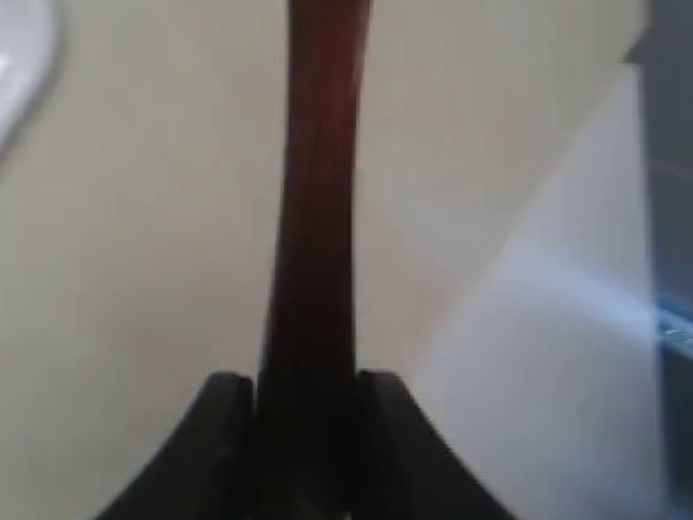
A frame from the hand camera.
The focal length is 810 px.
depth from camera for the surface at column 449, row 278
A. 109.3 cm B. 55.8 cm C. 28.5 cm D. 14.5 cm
B
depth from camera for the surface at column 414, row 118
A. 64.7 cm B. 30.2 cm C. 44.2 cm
C
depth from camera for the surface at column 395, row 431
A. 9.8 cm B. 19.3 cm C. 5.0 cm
A
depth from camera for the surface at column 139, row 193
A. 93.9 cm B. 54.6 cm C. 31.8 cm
C
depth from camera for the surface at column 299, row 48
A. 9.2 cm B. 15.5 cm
A
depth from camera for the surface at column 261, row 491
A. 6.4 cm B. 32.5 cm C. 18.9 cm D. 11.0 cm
D
